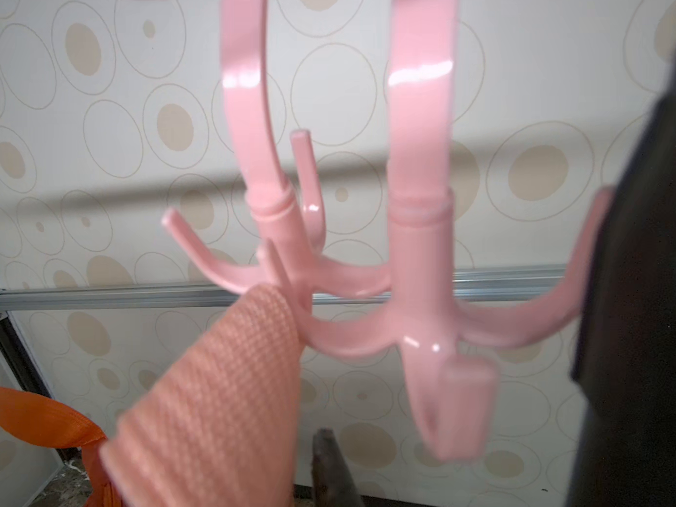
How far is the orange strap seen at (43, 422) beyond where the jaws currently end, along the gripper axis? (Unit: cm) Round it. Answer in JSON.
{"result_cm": 15}
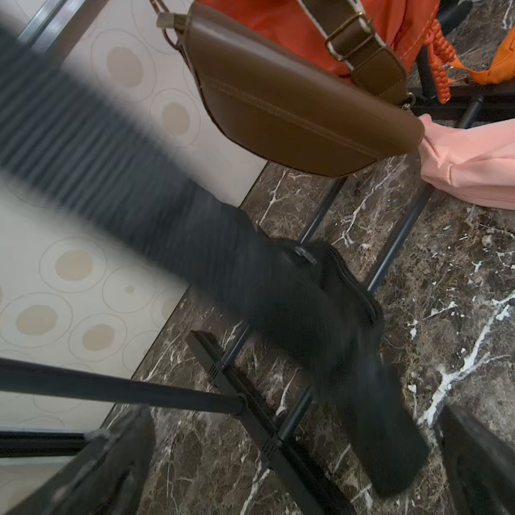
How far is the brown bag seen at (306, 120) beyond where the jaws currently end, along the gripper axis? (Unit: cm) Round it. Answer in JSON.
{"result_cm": 22}
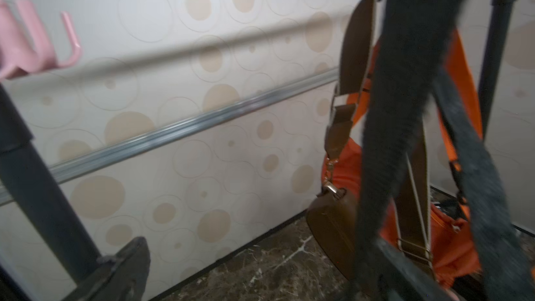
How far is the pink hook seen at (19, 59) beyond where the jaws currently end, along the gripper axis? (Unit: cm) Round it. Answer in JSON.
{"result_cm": 6}
